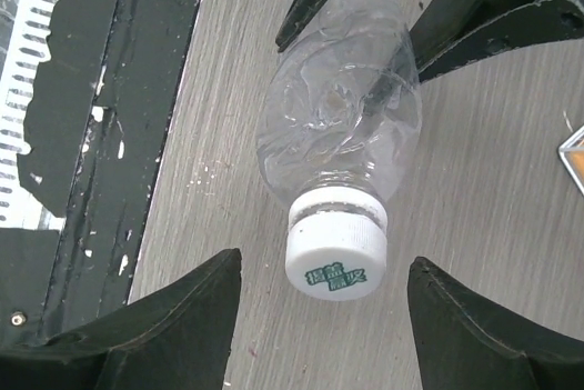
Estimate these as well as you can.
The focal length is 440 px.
Input: If the image were displayed upside down on a monitor, which of the bottle at pixel 342,117 or the white cap at pixel 336,249 would a viewer see further down the screen?
Output: The bottle.
Input: Scanning this photo from top to bottom, which do you reach first, the bottle at pixel 342,117 or the white cap at pixel 336,249?
Output: The bottle.
